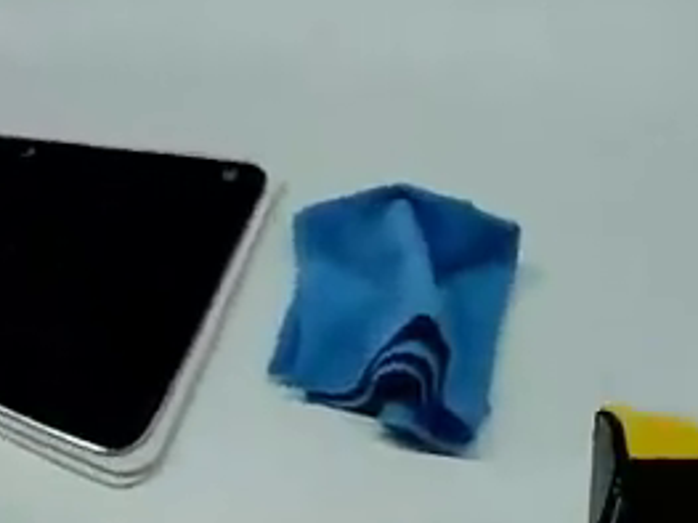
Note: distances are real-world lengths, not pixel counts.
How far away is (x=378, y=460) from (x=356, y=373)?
31 mm

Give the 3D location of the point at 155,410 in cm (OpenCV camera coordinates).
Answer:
(-6.4, 5.3, 18.1)

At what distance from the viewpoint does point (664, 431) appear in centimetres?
9.6

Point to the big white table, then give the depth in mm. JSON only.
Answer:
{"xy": [617, 131], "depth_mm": 295}

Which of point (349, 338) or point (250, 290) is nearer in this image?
point (349, 338)

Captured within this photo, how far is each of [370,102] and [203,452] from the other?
8.61 inches

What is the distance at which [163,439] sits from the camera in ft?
0.572

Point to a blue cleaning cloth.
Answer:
[410,309]

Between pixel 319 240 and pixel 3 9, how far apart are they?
0.509 metres

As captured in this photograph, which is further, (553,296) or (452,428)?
(553,296)

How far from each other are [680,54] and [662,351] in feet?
0.939

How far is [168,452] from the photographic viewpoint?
177 millimetres

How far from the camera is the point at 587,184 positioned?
0.266m

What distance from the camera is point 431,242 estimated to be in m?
0.209

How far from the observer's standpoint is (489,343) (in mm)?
195

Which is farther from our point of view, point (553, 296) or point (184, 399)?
point (553, 296)

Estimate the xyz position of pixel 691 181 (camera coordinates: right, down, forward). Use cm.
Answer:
(19.2, -3.4, 26.6)

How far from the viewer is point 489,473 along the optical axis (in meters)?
0.175

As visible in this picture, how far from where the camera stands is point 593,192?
0.860 feet
